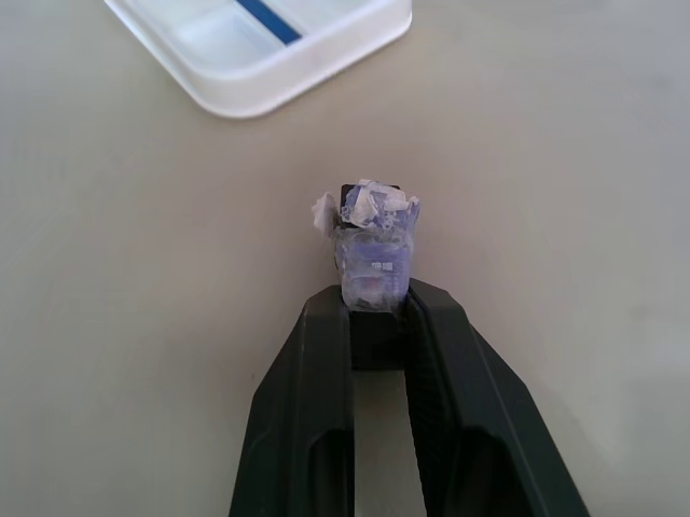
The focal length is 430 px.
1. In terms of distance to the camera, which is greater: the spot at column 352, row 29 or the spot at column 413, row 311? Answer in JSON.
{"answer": "spot at column 352, row 29"}
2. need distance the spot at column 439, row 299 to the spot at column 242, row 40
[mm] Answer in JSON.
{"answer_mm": 146}
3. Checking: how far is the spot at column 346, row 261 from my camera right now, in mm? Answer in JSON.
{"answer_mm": 86}
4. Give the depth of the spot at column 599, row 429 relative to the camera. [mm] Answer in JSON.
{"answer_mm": 104}
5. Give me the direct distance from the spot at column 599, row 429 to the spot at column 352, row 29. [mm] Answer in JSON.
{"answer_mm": 149}
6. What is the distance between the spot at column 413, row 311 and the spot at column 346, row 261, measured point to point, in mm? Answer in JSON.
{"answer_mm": 17}
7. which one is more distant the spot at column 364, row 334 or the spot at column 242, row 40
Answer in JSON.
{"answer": "spot at column 242, row 40"}
